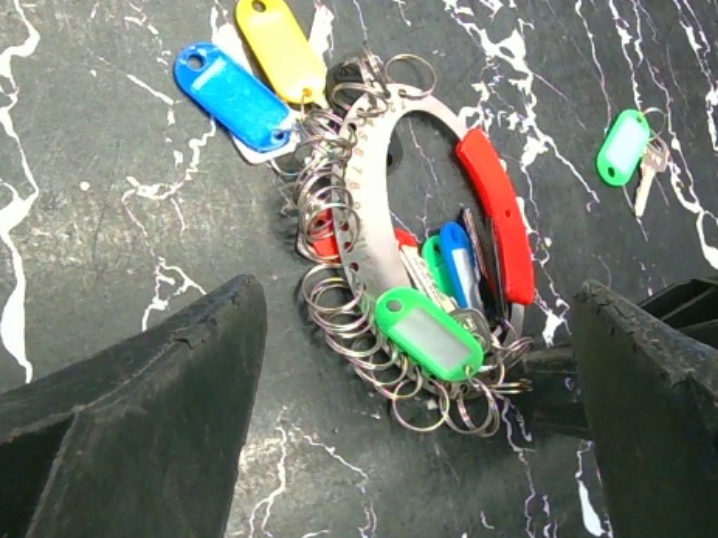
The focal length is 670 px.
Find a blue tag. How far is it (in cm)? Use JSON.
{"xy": [217, 81], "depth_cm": 23.8}
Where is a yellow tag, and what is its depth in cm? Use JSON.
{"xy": [290, 61], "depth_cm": 25.8}
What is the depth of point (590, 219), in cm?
33.8
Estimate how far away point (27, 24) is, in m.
0.216
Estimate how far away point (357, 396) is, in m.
0.253
